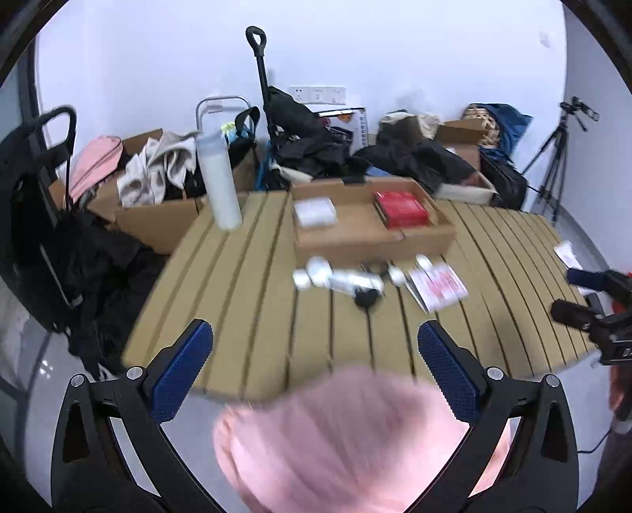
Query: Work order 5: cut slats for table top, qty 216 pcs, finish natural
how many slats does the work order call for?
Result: It calls for 216 pcs.
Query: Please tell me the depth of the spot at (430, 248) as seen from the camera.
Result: 0.434 m
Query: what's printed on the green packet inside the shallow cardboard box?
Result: No green packet there, it's red.
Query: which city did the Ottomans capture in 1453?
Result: Constantinople
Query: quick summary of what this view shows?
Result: A gripper's two blue-padded jaws face a slatted table holding a shallow cardboard box and small items, with a soft pink thing in front and bags, clothes and boxes piled up behind.
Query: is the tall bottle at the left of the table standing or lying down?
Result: standing upright
